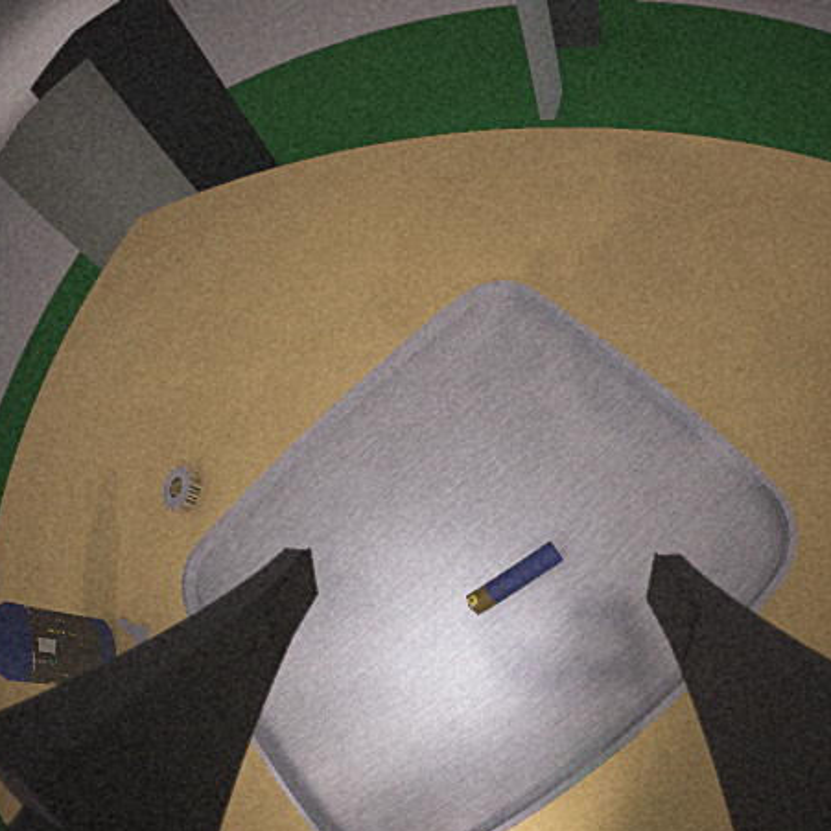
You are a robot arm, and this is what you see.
Looking at the image, does the bottle sit to the right of the end effector? True or false?
false
Looking at the image, does the key sit to the right of the end effector? True or false?
false
Looking at the image, does the battery sit to the right of the end effector? True or false?
true
Looking at the image, does the tray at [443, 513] sit to the right of the end effector? True or false?
false
Looking at the image, does the gear sit to the right of the end effector? True or false?
false
Looking at the image, does the spot at [559, 164] sit to the right of the end effector? True or false?
true
Gripper needs to face the spot at [529, 153]. What's the shift across and up/down?
36 millimeters to the right; 207 millimeters up
What translation, sideways and vertical only, points the jaws at the spot at [492, 384]?
4 millimeters to the right; 32 millimeters up
